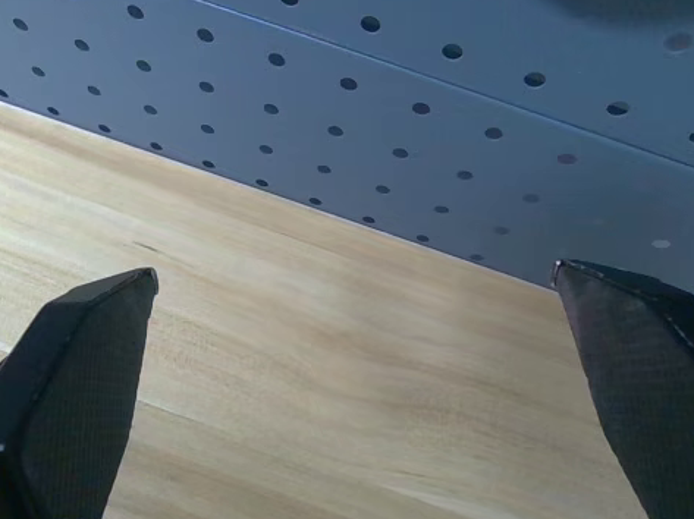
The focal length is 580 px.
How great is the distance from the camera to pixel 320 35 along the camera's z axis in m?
0.166

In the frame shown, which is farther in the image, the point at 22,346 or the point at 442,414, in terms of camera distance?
the point at 442,414

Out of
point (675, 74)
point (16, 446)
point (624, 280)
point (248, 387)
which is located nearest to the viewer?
point (16, 446)

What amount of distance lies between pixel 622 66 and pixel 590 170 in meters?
0.042

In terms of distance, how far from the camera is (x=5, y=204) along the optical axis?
221 mm

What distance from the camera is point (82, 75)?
0.207 metres

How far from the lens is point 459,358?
0.236 m

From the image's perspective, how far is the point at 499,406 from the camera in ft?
0.755

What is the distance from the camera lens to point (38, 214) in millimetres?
223

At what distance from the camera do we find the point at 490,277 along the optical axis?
254 mm

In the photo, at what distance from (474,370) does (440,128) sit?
0.100 meters

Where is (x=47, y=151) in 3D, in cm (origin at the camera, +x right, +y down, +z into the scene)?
(-12.7, -4.6, 23.5)

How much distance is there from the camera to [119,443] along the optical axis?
0.084m

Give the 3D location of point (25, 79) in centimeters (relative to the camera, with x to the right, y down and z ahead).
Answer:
(-12.7, -7.1, 21.7)

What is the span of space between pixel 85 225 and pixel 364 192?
4.43 inches

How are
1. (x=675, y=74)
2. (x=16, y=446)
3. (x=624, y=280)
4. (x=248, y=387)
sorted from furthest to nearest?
1. (x=248, y=387)
2. (x=675, y=74)
3. (x=624, y=280)
4. (x=16, y=446)

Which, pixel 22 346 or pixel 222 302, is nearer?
pixel 22 346

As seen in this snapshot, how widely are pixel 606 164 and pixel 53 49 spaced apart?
0.627 ft

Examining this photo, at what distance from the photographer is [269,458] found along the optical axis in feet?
0.671

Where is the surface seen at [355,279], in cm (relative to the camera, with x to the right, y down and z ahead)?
(0.3, 0.8, 24.2)

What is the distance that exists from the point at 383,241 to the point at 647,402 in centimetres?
17.5

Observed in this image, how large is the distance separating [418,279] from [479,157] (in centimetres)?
7.0
